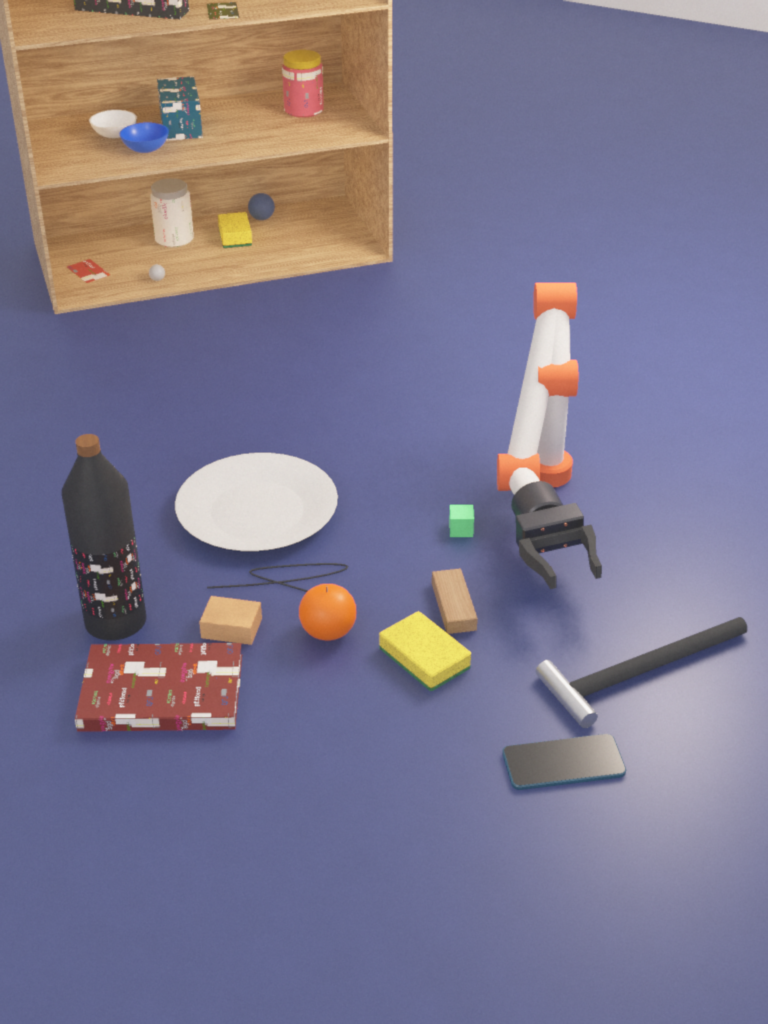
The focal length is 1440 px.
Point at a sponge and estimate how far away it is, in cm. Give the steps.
Location: (425, 651)
Opposite edges: (394, 624), (455, 676)
Size in the image = √((455 - 394)² + (676 - 624)²) = 80 px
Actual size ≈ 11.5 cm
Depth = focal length × actual size / size in the image = 1440 × 11.5 / 80 = 207.0 cm
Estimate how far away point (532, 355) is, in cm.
219.8
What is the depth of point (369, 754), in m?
1.845
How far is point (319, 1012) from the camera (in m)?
1.549
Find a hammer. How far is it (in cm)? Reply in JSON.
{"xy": [629, 669], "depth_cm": 193.5}
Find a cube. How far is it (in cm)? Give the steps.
Location: (461, 520)
Opposite edges: (462, 505), (462, 536)
Size in the image = 536 - 505 = 31 px
Actual size ≈ 4.7 cm
Depth = focal length × actual size / size in the image = 1440 × 4.7 / 31 = 218.3 cm
